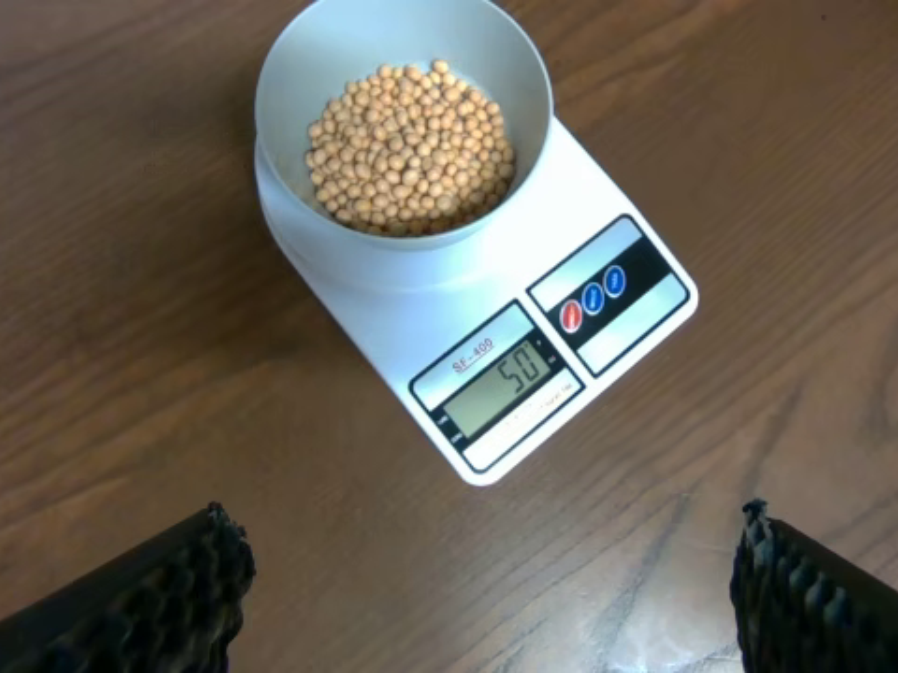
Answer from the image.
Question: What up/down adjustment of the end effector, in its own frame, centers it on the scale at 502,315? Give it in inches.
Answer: down 2 inches

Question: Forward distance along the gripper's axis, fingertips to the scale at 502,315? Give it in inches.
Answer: 8 inches

